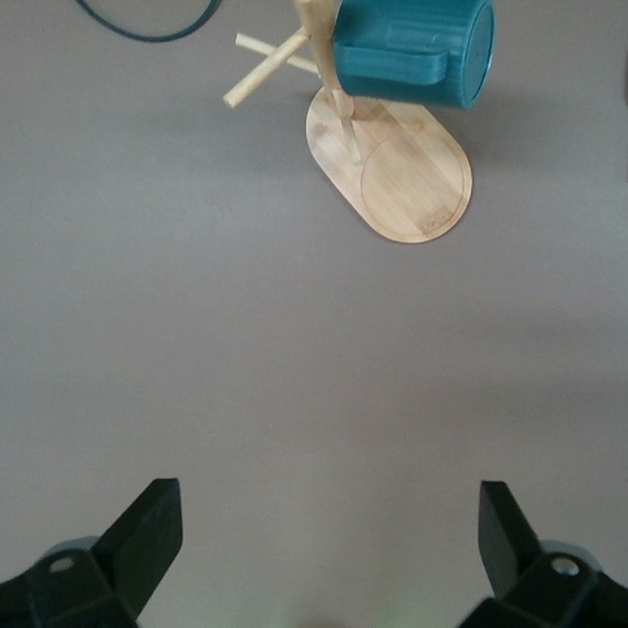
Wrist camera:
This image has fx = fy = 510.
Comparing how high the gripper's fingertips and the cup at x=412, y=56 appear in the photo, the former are lower.
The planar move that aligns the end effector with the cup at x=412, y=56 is 4 cm right and 22 cm up.
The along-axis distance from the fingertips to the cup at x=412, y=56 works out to 19 cm.
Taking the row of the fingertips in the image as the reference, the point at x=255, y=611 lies below it.
